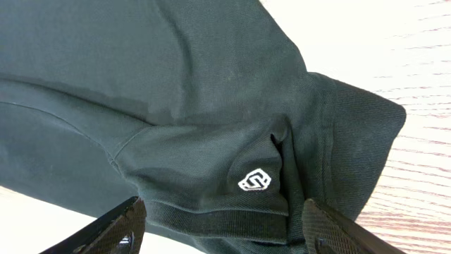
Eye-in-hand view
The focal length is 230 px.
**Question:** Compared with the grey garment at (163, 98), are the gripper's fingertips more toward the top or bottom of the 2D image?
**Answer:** bottom

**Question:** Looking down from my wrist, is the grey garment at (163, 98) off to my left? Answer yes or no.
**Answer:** yes

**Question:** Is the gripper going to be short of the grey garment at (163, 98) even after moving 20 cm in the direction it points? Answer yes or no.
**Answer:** no

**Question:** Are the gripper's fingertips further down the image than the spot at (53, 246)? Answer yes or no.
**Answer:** no

